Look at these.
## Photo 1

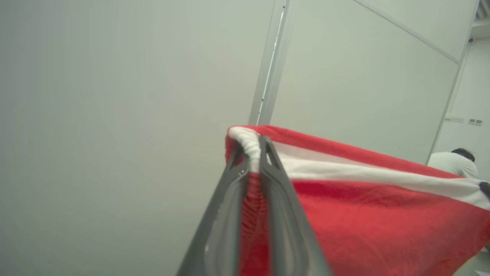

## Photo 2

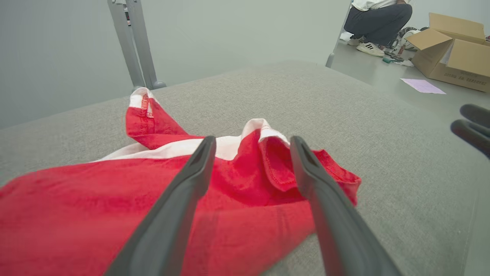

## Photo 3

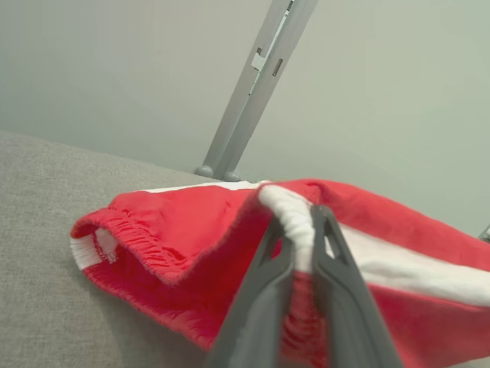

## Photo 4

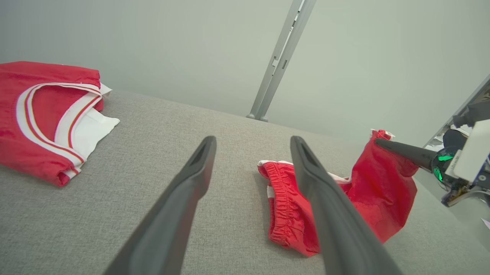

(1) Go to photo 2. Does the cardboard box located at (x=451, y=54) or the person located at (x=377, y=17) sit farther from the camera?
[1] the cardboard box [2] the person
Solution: 2
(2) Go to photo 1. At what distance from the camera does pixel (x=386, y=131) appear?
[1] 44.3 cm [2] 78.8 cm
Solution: 2
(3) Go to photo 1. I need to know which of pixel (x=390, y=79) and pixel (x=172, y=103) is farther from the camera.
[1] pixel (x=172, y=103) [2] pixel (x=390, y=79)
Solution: 2
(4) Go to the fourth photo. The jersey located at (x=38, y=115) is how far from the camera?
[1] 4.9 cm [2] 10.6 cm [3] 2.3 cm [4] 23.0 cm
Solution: 4
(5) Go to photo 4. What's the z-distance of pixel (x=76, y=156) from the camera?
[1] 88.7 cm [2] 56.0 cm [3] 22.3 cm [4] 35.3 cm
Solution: 3
